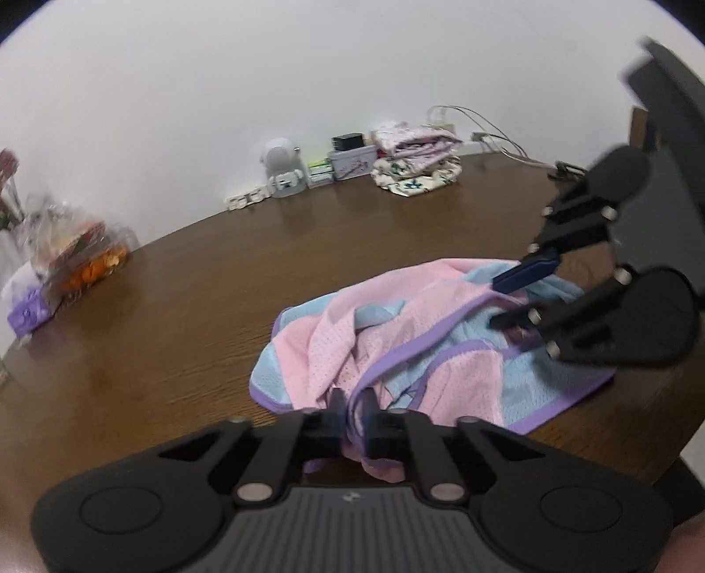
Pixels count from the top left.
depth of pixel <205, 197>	67.2cm.
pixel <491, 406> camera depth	16.0cm.
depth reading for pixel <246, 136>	62.5cm.
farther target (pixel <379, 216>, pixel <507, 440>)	Pixel <379, 216>.
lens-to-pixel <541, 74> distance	59.9cm.
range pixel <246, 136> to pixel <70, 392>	59.9cm.
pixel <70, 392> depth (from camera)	27.2cm.
